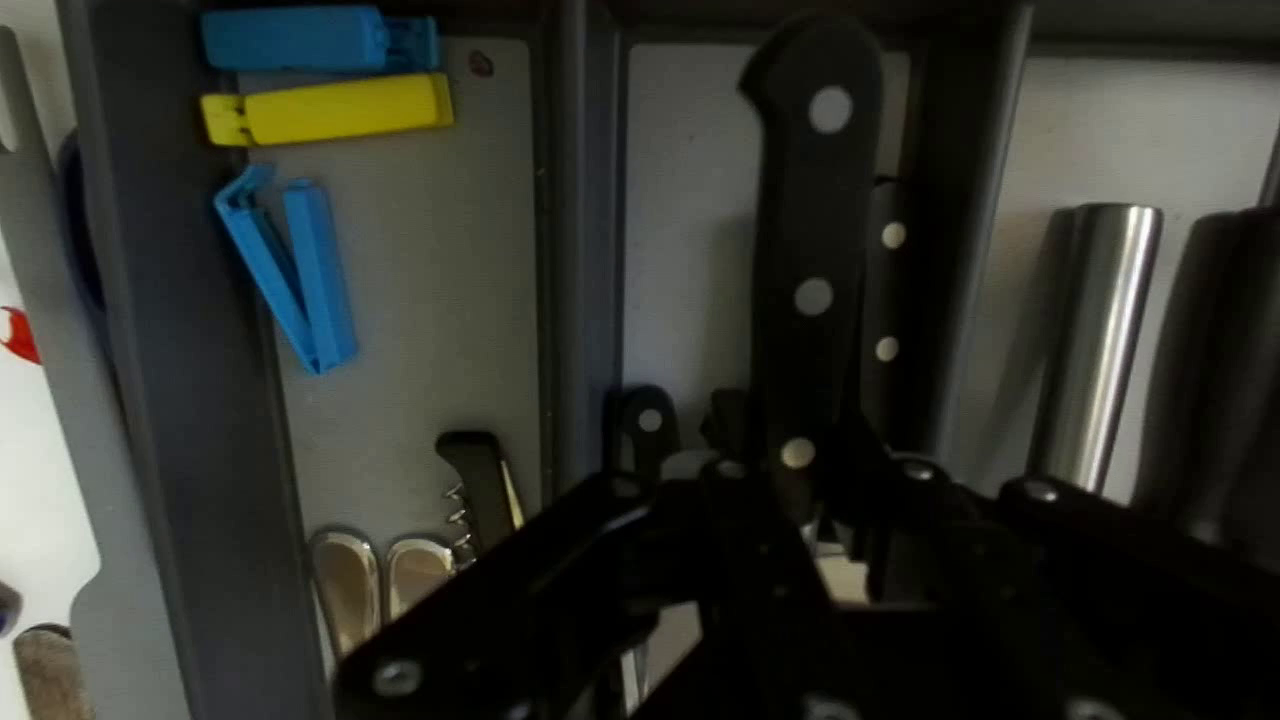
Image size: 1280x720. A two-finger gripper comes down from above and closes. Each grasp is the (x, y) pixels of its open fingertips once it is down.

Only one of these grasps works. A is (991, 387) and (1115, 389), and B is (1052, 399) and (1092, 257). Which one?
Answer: A

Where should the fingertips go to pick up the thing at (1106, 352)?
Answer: [[1003, 458], [1148, 189]]

